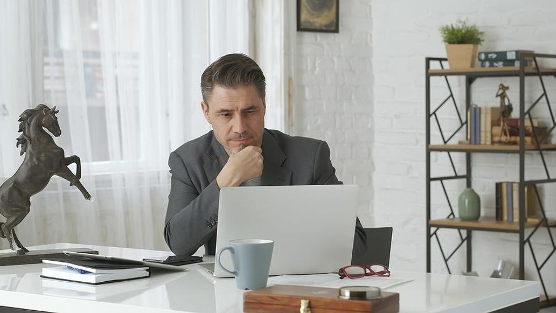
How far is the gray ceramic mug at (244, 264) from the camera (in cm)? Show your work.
Opposite edges: (215, 263), (270, 263)
True size ≈ 11.3 cm
Size in pixels = 270 - 215 = 55 px
Focal length ≈ 800 px
Depth = focal length * true size / size in pixels = 800 * 11.3 / 55 = 164.4 cm
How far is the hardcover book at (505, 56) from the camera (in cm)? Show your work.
Opposite edges: (477, 55), (533, 52)
True size ≈ 28.4 cm
Size in pixels = sqrt((533 - 477)^2 + (55 - 52)^2) = 56 px
Depth = focal length * true size / size in pixels = 800 * 28.4 / 56 = 405.7 cm
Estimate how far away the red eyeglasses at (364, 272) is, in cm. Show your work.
Opposite edges: (338, 272), (390, 270)
True size ≈ 11.6 cm
Size in pixels = sqrt((390 - 338)^2 + (272 - 270)^2) = 52 px
Depth = focal length * true size / size in pixels = 800 * 11.6 / 52 = 178.5 cm
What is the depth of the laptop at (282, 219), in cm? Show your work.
Opposite edges: (216, 232), (354, 229)
True size ≈ 31.3 cm
Size in pixels = sqrt((354 - 216)^2 + (232 - 229)^2) = 138 px
Depth = focal length * true size / size in pixels = 800 * 31.3 / 138 = 181.4 cm
